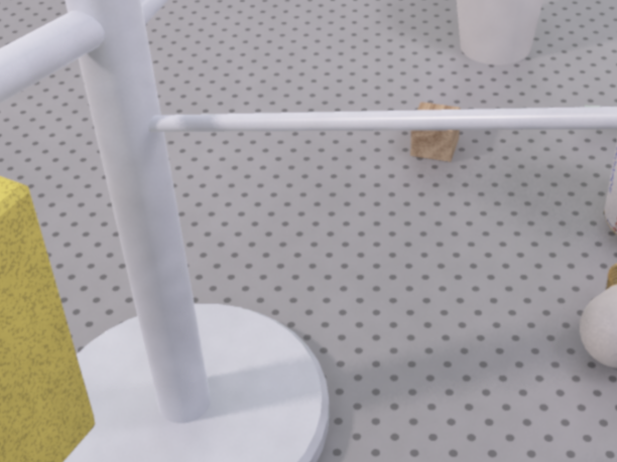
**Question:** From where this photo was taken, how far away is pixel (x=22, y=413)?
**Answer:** around 29.3 cm

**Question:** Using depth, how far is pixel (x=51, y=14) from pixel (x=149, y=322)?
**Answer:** around 42.4 cm

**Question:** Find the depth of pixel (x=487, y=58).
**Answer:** around 67.8 cm

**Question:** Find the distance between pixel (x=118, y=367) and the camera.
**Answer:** around 47.6 cm

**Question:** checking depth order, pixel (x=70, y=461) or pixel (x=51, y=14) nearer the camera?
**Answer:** pixel (x=70, y=461)

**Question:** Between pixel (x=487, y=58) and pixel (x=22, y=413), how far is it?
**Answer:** around 46.6 cm

